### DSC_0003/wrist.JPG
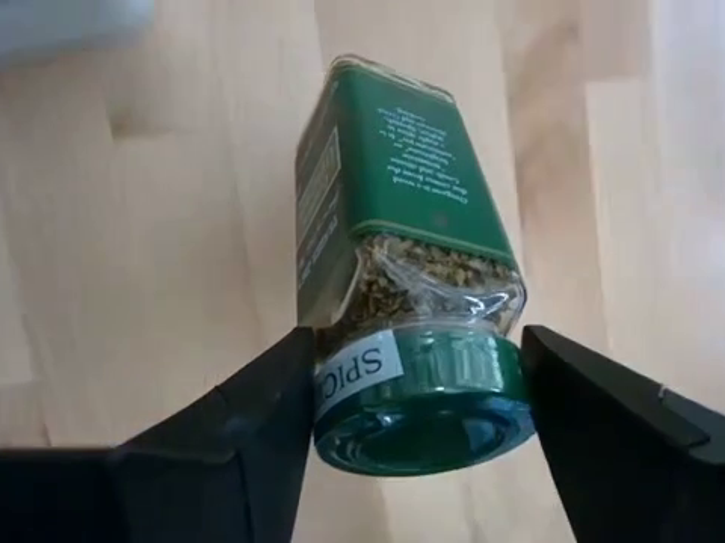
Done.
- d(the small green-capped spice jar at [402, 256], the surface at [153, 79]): 6.7 in
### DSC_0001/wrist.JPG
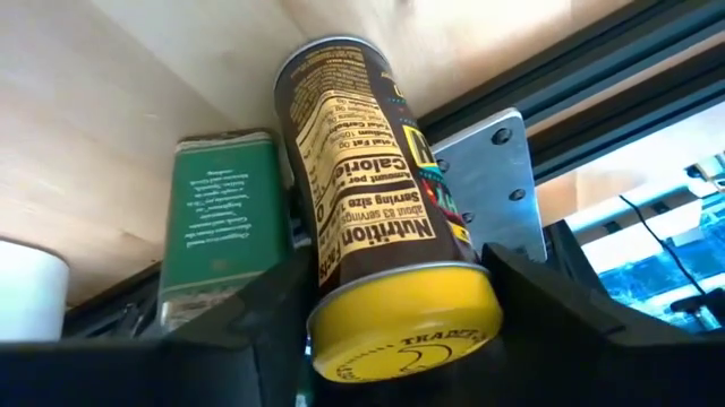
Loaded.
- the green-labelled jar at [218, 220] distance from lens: 5.1 in
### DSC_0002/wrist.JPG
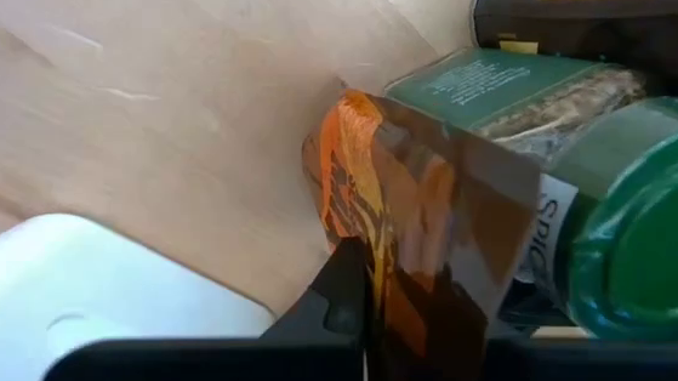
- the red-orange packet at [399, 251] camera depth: 3.1 in
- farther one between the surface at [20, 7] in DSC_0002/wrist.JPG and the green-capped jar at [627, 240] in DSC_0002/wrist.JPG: The surface at [20, 7] in DSC_0002/wrist.JPG
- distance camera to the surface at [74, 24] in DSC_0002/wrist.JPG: 5.2 in
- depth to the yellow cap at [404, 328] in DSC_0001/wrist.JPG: 2.9 in
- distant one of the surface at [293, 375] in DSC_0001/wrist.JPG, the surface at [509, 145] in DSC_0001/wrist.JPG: The surface at [509, 145] in DSC_0001/wrist.JPG
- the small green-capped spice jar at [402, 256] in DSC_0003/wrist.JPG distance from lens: 3.8 in
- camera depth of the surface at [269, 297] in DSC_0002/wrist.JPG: 7.4 in
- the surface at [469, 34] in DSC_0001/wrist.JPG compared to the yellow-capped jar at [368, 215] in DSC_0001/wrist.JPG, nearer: The yellow-capped jar at [368, 215] in DSC_0001/wrist.JPG
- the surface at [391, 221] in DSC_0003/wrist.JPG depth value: 4.0 in
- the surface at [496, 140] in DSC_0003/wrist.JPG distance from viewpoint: 9.9 in
